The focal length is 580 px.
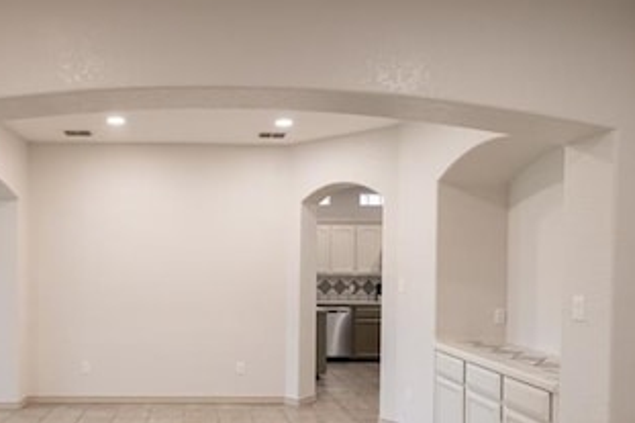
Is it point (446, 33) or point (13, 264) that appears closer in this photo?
point (446, 33)

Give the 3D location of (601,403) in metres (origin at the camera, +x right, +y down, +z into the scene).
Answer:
(1.34, 0.95, 3.10)

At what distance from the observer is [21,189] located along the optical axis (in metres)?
5.77

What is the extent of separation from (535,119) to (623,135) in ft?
1.34

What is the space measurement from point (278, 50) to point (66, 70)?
1012 mm

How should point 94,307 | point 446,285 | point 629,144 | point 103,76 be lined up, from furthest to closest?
point 94,307 > point 446,285 > point 629,144 > point 103,76

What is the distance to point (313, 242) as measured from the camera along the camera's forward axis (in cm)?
679

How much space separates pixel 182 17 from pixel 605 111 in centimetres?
208

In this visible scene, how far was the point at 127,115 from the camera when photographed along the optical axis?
17.0ft

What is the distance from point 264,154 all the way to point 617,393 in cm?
441

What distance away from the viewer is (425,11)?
3.06 m

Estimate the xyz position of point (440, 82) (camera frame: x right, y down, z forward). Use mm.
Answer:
(545, -596, 3033)

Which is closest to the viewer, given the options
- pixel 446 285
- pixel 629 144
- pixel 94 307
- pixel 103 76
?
pixel 103 76

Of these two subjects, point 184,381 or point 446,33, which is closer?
point 446,33

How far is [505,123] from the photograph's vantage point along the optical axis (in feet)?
10.7

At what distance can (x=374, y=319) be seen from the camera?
979 cm

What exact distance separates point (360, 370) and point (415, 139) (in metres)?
4.53

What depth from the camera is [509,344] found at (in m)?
5.01

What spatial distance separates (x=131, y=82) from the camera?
107 inches

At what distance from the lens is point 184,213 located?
21.2ft

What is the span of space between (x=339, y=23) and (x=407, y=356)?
3491 mm

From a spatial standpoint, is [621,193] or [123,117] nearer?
[621,193]

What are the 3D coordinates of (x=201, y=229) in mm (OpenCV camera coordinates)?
(-1333, 211, 6475)
